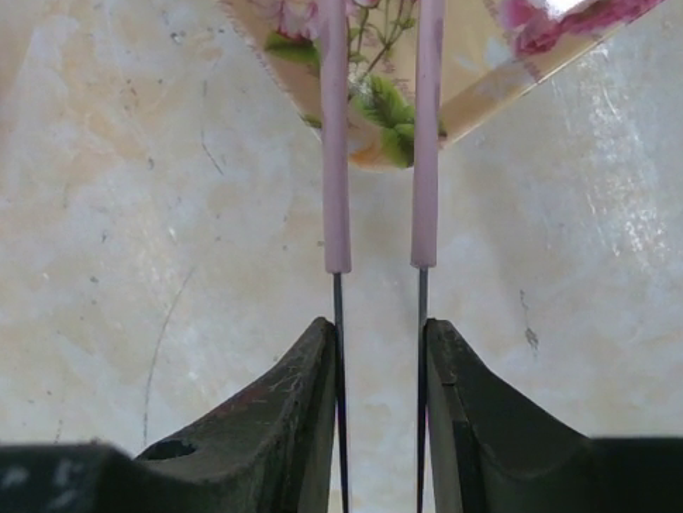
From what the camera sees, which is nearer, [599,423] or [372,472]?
[599,423]

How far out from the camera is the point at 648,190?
0.187m

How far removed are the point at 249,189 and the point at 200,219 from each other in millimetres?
21

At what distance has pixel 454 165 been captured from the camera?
19.6 cm

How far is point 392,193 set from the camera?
0.665 feet

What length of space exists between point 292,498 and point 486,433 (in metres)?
0.026

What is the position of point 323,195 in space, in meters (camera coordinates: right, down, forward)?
(-0.006, -0.021, 0.207)

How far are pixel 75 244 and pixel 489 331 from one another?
15.1 centimetres

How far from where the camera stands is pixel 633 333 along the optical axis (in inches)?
7.92

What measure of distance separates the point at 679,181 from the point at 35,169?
0.218m

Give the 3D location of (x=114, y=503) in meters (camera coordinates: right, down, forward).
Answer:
(-0.014, 0.015, 0.038)

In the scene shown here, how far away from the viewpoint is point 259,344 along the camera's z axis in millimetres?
228

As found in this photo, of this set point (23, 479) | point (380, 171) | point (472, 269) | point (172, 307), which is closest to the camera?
point (23, 479)

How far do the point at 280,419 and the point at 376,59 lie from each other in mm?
133

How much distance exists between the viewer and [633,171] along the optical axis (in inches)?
7.32

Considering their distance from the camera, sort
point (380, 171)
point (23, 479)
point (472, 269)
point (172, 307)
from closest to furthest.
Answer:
1. point (23, 479)
2. point (380, 171)
3. point (472, 269)
4. point (172, 307)

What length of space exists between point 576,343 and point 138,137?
166 mm

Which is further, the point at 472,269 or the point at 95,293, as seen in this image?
the point at 95,293

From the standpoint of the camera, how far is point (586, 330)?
204mm

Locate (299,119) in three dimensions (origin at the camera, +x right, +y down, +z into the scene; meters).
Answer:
(-0.013, -0.045, 0.201)

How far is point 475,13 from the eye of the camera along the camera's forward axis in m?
0.178

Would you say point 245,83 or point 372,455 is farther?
point 372,455

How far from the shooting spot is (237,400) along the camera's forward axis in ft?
0.316
